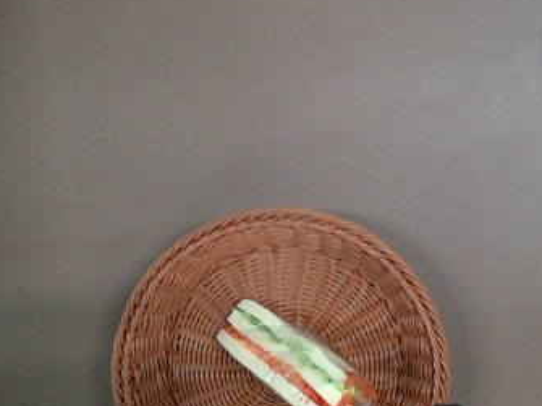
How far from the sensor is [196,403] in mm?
595

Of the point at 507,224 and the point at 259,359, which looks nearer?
the point at 259,359

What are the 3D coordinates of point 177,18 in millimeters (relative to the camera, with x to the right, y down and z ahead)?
(-86, -171, 593)

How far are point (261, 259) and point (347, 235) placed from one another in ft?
0.298

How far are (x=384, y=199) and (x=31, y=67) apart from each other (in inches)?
13.82

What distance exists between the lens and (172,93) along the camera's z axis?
596mm

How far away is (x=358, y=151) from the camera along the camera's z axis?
0.584 meters

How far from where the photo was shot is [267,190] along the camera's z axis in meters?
0.593

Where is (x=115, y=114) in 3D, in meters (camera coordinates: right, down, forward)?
(-0.143, -0.083, 0.601)

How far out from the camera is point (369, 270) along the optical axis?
22.15 inches

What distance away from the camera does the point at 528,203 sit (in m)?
0.574

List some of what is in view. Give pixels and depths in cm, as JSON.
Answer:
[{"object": "round reddish-brown basket", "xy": [183, 295], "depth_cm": 58.5}, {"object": "sandwich", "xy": [298, 364], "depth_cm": 49.8}]

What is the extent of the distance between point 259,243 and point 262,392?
13.9cm

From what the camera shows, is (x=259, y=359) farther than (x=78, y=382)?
No

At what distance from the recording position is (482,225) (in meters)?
0.578

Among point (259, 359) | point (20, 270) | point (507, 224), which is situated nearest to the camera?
point (259, 359)

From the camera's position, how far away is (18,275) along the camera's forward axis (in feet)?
2.019

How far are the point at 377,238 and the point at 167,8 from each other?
28.8cm
